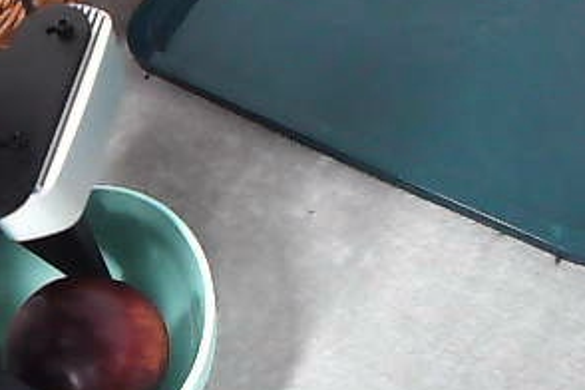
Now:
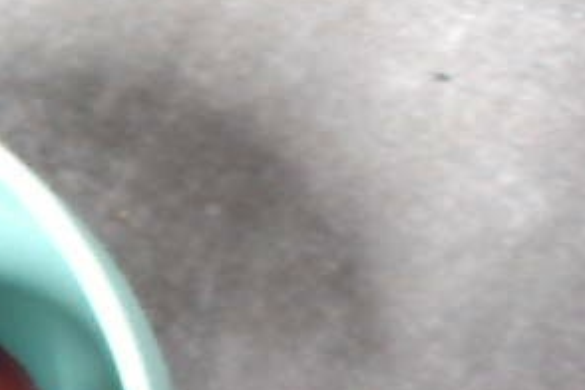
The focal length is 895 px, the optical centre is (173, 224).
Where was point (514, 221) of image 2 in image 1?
[338, 259]
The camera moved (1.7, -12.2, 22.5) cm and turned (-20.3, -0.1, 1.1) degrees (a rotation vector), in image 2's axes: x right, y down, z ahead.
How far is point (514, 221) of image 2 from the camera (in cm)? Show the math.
In image 1: (338, 259)
Lens distortion: small
Without the rotation = (338, 259) rotated by (20.3, 0.1, -1.1) degrees = (346, -71)
Shift in y = -71 - 221 = -292 px
Pixels from centre = -71 - 224 = -295 px
Depth = (focal length × move down - pixels from centre × move ahead) / shift = (895 × (-12.2) - (-295) × 22.5) / (-292) = (-10919 - (-6637.5)) / (-292) = -4281.5 / (-292) = 14.7 cm
